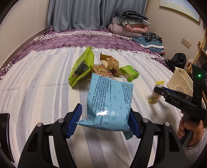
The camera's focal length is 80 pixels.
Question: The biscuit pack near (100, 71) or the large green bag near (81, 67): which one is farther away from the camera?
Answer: biscuit pack

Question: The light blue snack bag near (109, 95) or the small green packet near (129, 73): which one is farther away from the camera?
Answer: small green packet

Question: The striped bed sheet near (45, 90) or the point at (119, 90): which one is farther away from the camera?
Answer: striped bed sheet near (45, 90)

